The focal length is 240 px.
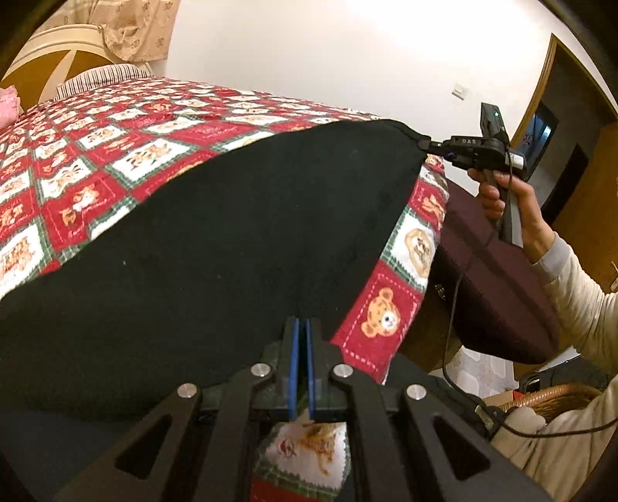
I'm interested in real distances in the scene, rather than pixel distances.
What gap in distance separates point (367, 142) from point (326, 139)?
6.4 centimetres

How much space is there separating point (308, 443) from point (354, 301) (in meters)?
0.102

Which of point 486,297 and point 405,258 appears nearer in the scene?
point 405,258

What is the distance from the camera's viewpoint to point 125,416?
0.072 metres

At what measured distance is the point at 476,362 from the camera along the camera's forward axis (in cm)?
90.8

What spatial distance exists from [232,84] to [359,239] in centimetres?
192.1

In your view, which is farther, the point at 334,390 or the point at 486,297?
the point at 486,297

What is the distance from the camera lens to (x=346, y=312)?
15.0 centimetres

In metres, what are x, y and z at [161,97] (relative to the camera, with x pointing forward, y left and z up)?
(0.470, 0.409, 0.486)

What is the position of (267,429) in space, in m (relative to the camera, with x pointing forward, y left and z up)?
(0.099, 0.017, -0.085)

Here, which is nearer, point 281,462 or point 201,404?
point 201,404

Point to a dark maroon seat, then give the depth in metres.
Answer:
(498,270), 0.308 metres

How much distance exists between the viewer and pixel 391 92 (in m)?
1.077

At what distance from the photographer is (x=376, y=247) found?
0.620 ft

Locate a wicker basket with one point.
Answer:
[548, 398]

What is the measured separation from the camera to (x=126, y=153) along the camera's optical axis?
0.674ft

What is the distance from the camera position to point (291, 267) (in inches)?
5.97

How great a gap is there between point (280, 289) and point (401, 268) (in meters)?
0.108

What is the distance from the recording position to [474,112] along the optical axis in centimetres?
93.2
